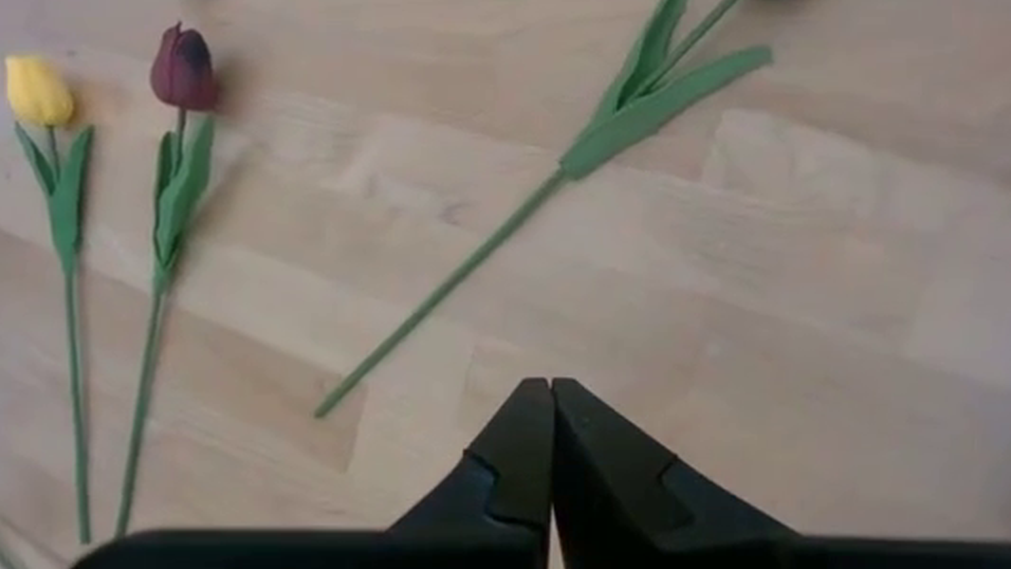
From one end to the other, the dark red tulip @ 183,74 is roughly 4.3 centimeters.
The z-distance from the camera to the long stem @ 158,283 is 37.3 centimeters.
